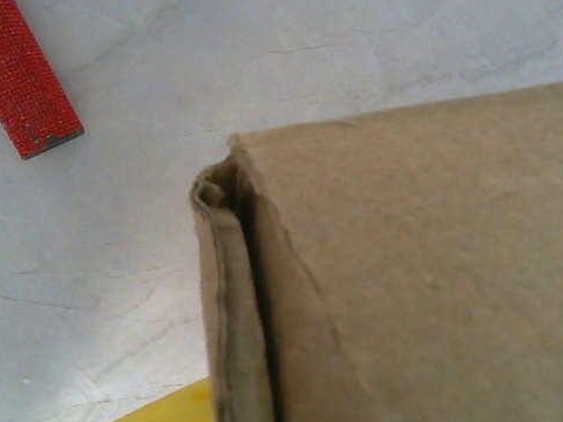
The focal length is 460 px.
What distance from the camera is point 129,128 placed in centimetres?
28.8

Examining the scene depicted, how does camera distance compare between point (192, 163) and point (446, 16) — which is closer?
point (192, 163)

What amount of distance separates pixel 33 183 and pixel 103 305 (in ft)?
0.295

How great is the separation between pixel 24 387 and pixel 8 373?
0.014 meters

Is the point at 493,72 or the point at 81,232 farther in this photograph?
the point at 493,72

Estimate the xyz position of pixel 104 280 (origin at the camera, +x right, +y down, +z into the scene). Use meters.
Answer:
(-0.116, 0.046, 0.295)

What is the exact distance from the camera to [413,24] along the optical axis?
13.45 inches

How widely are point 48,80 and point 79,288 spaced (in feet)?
0.429

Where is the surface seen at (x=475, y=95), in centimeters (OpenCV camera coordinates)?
(14.9, -8.9, 36.6)

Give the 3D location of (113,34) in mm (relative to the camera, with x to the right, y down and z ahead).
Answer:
(-103, -108, 278)

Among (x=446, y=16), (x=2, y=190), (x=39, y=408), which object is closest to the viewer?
(x=2, y=190)

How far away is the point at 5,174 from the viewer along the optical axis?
268 millimetres

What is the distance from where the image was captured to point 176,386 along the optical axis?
1.053 ft

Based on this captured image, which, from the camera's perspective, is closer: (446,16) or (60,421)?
(60,421)

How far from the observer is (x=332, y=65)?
326 millimetres

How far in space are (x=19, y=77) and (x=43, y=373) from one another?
0.614 feet

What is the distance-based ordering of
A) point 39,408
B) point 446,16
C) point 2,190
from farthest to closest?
1. point 446,16
2. point 39,408
3. point 2,190

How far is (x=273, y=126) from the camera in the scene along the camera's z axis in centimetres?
31.8

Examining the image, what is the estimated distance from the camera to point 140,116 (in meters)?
0.289

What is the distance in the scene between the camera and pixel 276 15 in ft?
1.013

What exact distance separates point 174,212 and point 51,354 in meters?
0.124

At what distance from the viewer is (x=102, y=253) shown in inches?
11.53
